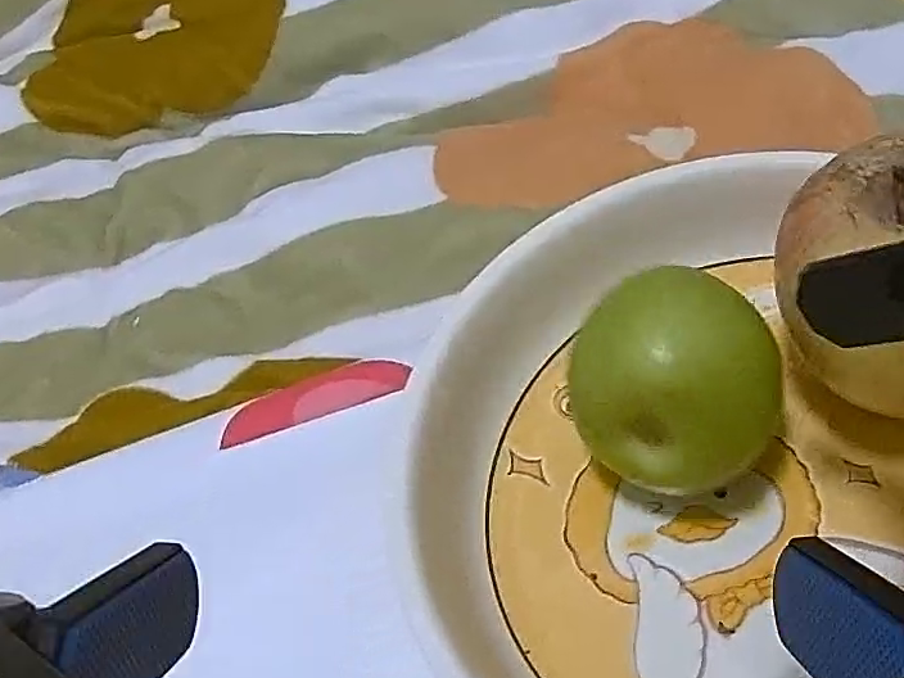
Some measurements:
<question>Does the green apple near (674, 374) measure less than 3.7 cm from side to side?</question>
<answer>no</answer>
<question>From where this photo was taken, how far away is the flowered striped quilt near (242, 112)? Reply in plain English.</question>
<answer>The picture puts the flowered striped quilt near (242, 112) at a depth of 71.5 cm.</answer>
<question>Find the distance between the larger red-yellow apple near (890, 374) and the green apple near (674, 374). Reply in plain English.</question>
<answer>The larger red-yellow apple near (890, 374) and the green apple near (674, 374) sit about 5.3 cm from each other.</answer>
